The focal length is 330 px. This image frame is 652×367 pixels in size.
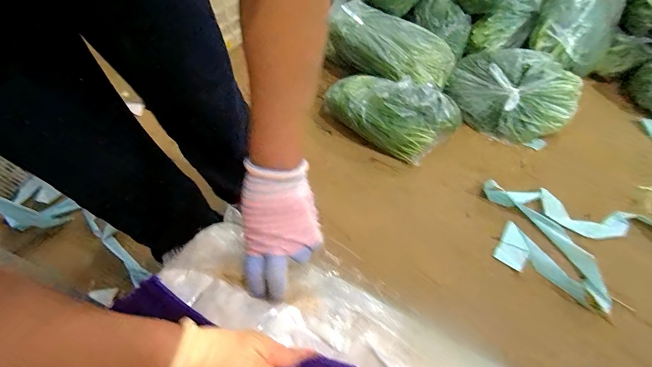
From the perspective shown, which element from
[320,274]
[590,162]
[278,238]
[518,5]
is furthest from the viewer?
[518,5]

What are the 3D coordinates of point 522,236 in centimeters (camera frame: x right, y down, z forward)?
(54.2, 14.7, 90.5)

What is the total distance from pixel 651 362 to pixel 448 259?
484 millimetres

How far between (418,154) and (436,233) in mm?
248

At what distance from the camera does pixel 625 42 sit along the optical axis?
1.138 meters

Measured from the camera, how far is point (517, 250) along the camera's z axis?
0.884m

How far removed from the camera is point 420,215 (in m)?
0.982

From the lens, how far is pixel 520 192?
3.170 feet

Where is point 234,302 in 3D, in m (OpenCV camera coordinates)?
(-0.100, 0.131, 0.359)

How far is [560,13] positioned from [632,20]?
0.237 m

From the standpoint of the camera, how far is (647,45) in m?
1.109

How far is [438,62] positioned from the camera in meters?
1.043

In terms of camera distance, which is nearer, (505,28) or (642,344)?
(642,344)

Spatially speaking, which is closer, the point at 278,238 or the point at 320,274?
the point at 278,238

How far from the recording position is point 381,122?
1.006 meters

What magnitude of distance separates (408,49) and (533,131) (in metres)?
0.487

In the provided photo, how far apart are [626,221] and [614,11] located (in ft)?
2.416

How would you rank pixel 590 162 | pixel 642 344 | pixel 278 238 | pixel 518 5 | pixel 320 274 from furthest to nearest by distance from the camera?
1. pixel 518 5
2. pixel 590 162
3. pixel 642 344
4. pixel 320 274
5. pixel 278 238

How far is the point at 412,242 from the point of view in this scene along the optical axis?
96.0cm

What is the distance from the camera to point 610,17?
1130 mm

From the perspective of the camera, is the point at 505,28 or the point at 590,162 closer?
the point at 590,162

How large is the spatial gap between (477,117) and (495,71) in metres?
0.152

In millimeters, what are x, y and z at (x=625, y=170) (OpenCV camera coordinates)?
(931, -41, 1020)
